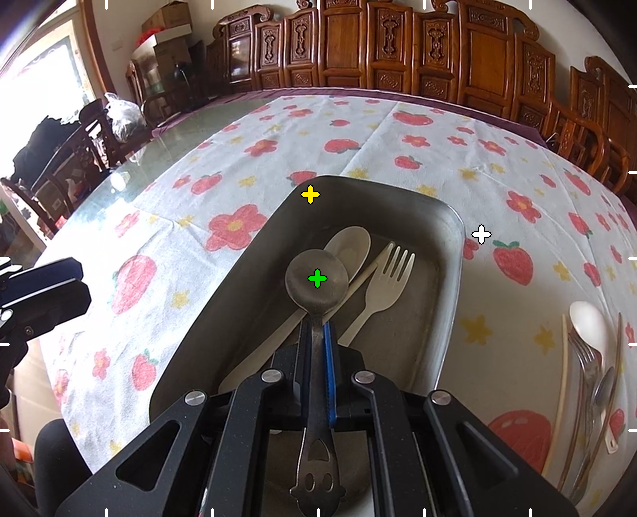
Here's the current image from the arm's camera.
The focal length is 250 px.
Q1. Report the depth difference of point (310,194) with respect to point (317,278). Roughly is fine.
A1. About 30 mm.

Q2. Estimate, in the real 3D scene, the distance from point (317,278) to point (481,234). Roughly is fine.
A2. About 170 mm.

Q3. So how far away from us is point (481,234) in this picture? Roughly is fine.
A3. About 197 mm.

